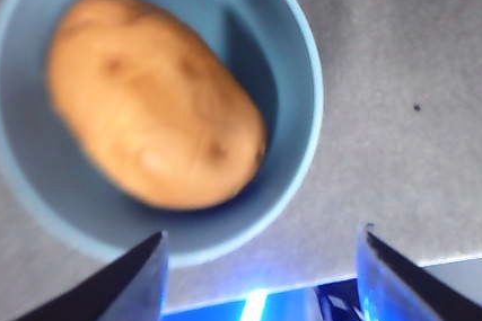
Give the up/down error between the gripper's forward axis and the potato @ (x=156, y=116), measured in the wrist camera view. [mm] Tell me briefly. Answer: Looks like 18 millimeters up.
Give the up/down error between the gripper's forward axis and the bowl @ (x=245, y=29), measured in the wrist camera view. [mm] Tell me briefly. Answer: Looks like 40 millimeters up.
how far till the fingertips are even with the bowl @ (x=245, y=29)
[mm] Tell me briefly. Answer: 107 millimeters or so.
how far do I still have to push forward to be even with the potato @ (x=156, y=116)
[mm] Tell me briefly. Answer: 53 millimeters in the pointing direction.
